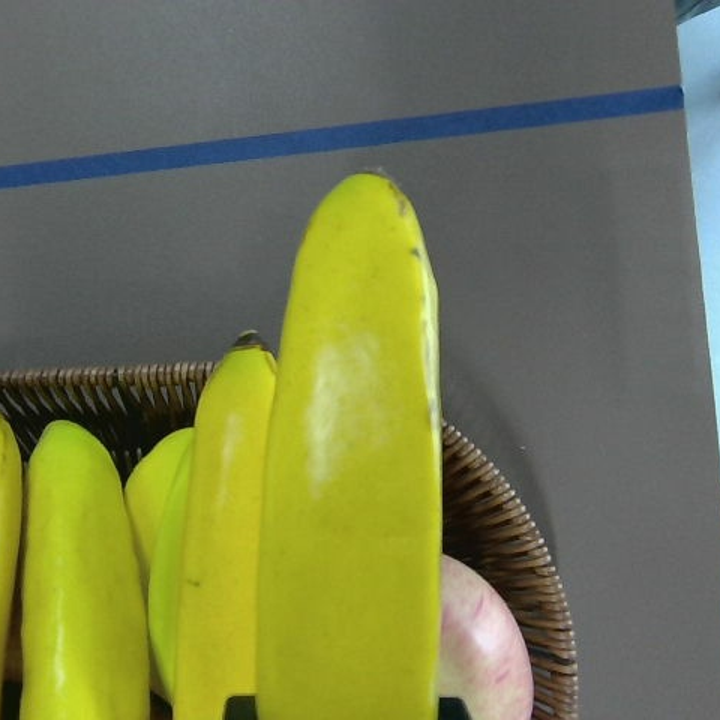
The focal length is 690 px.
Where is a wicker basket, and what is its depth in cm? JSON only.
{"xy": [135, 404], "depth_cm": 27.9}
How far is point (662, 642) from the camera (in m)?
0.287
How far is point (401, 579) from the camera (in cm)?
10.9
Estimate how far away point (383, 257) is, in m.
0.123
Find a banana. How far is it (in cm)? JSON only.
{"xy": [348, 591], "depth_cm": 10.9}
